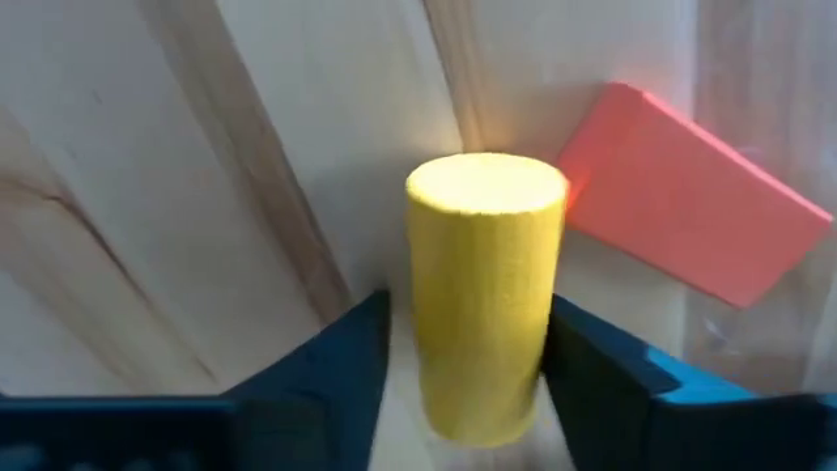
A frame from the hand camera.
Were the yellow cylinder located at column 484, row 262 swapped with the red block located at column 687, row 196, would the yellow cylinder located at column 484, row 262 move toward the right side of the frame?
yes

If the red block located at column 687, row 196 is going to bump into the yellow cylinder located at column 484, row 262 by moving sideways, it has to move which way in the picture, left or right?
left

